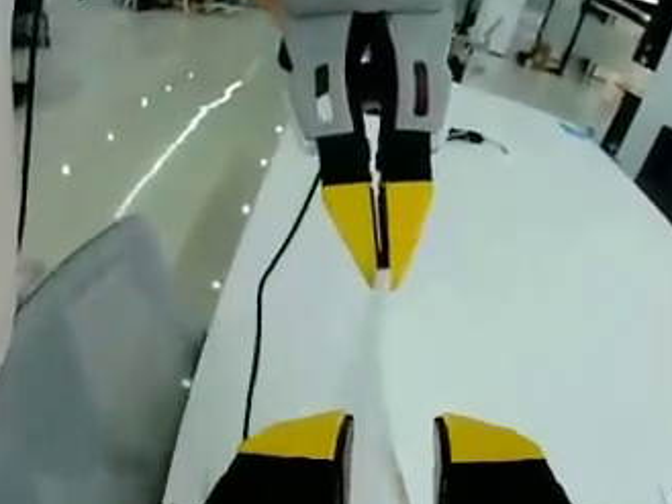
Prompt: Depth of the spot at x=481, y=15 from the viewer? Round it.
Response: 528 centimetres

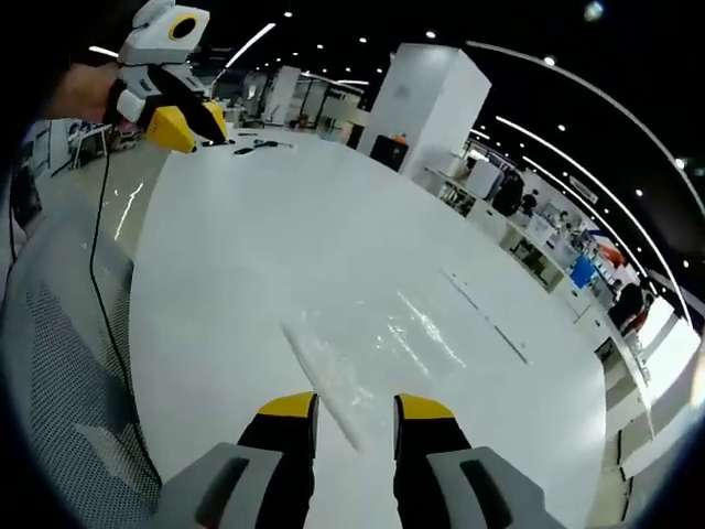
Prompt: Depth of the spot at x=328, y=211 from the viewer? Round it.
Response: 54 centimetres

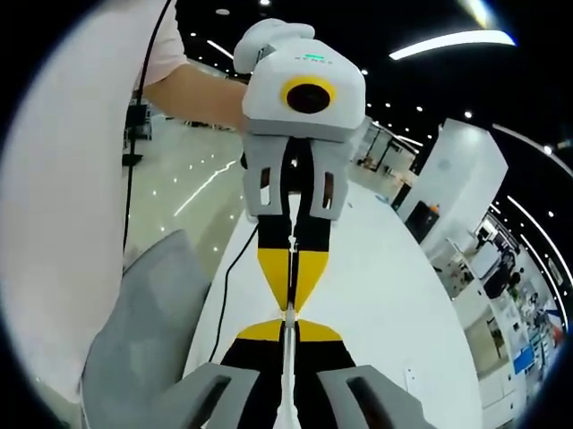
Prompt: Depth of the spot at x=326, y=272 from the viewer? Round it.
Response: 61 centimetres

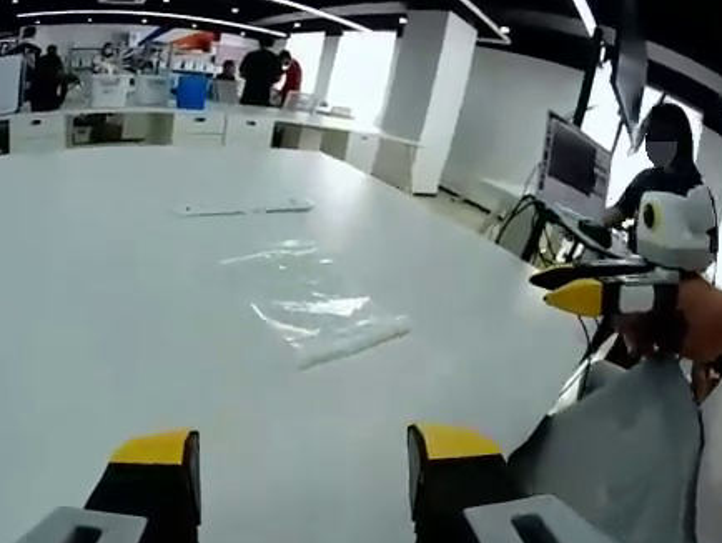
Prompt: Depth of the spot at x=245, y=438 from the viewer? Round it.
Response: 23 centimetres

